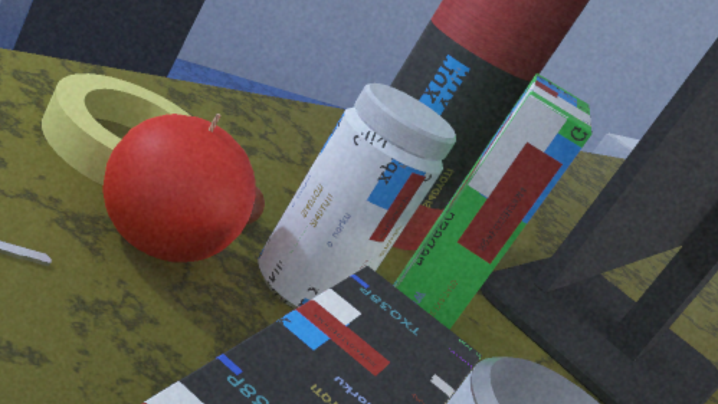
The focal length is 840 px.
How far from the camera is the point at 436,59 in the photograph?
1.933 feet

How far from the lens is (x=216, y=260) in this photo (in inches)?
19.01

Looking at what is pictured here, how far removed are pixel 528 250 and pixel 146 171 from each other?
0.472m

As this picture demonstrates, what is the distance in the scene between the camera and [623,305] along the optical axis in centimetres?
77.4

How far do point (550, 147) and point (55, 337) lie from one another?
0.263 metres

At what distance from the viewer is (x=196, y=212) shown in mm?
414

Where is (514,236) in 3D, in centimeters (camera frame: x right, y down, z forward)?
(8.3, 1.8, 46.2)

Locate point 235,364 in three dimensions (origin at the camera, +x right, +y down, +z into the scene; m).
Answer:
(-0.044, 0.057, 0.295)

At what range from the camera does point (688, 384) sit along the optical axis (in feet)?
2.271

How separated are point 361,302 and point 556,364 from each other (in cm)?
27.8

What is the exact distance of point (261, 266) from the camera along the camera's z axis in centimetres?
48.9

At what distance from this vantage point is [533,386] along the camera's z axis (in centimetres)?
27.8

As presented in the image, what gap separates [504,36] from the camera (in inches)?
22.42
